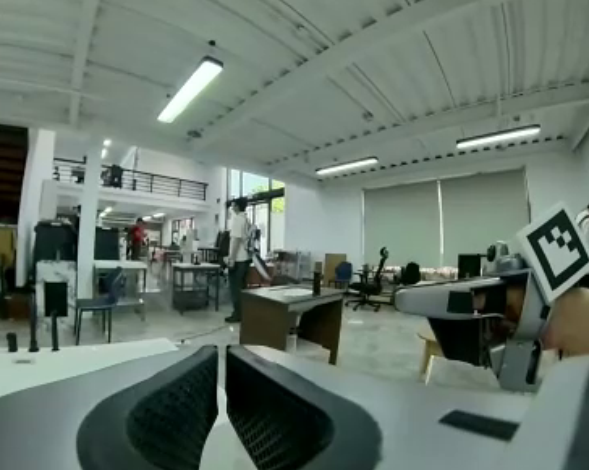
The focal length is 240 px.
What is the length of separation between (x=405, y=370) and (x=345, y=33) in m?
2.976

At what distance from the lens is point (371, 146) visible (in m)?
3.696

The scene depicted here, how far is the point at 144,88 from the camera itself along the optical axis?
2084 millimetres

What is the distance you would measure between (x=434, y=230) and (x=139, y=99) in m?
5.615

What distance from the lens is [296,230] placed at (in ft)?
19.449

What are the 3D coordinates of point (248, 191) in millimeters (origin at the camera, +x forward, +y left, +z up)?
(5293, 994, 976)

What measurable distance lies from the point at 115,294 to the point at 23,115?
2633 mm

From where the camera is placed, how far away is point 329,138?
385.6 cm

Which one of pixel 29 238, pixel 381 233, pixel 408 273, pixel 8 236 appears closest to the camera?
pixel 8 236

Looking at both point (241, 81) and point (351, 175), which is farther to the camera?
point (351, 175)

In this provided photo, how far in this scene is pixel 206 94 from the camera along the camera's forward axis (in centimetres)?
243.9

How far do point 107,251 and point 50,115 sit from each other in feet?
6.789

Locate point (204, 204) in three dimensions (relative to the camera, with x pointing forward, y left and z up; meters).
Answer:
(4.575, 1.759, 0.619)

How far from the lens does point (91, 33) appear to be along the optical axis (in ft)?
3.599

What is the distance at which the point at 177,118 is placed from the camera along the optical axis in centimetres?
288.4

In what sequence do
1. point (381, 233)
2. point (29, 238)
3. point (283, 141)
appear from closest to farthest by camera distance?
point (29, 238) → point (283, 141) → point (381, 233)

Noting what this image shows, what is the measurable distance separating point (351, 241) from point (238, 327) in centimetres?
340.6

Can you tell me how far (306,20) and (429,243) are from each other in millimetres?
4713

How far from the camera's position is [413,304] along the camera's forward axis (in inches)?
9.47

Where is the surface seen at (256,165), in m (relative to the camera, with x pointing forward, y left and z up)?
(4.720, 0.717, 1.394)

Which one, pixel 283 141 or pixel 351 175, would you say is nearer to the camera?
pixel 283 141

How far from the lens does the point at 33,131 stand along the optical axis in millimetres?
1912

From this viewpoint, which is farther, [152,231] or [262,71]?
[152,231]
